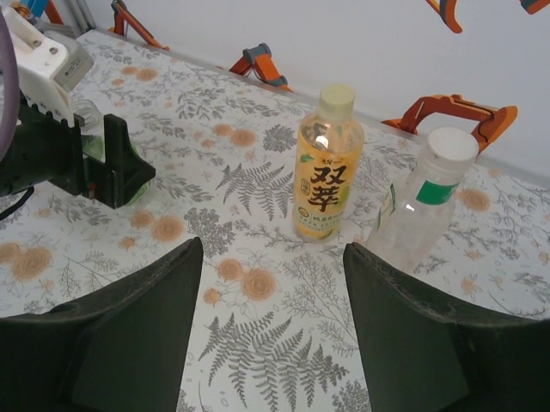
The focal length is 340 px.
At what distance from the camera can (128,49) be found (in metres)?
0.707

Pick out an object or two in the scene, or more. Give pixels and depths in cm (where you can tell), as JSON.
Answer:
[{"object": "pale yellow-green cap", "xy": [337, 98], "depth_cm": 27.9}, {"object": "amber bottle", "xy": [326, 167], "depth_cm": 31.6}, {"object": "slim clear bottle", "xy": [421, 210]}, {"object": "round white cap", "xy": [453, 144], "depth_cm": 26.0}]

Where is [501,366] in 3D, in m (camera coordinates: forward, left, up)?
(0.051, -0.034, -0.025)

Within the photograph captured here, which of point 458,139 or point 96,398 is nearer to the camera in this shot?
point 96,398

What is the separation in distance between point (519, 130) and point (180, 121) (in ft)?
1.746

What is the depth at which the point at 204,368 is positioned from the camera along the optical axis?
14.05 inches

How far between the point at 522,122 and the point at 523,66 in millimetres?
86

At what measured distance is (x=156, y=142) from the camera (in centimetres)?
54.8

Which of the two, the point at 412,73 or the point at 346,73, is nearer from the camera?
the point at 412,73

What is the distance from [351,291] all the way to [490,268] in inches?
14.75

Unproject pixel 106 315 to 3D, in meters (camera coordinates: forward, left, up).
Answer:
(0.068, 0.034, -0.022)

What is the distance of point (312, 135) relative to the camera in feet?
0.999

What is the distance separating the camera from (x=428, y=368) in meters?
0.068

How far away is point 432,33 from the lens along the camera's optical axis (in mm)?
460

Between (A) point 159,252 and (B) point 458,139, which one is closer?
(B) point 458,139

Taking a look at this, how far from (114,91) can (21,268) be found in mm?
356

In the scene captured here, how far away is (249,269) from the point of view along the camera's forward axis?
1.383ft

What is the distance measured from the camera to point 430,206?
0.297 m
